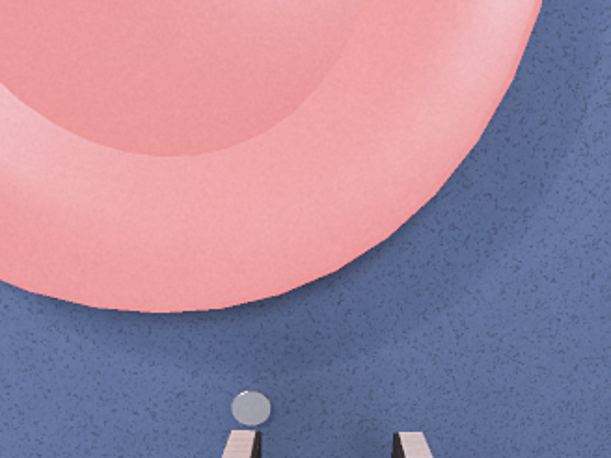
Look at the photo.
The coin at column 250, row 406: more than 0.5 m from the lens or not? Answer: No
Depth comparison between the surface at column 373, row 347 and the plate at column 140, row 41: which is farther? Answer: The surface at column 373, row 347
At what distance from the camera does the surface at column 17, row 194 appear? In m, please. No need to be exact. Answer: 0.18 m
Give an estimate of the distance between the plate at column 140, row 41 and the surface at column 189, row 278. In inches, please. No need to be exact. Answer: 3 in
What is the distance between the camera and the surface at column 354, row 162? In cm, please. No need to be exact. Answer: 18 cm
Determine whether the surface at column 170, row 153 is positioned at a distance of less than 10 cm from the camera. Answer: No
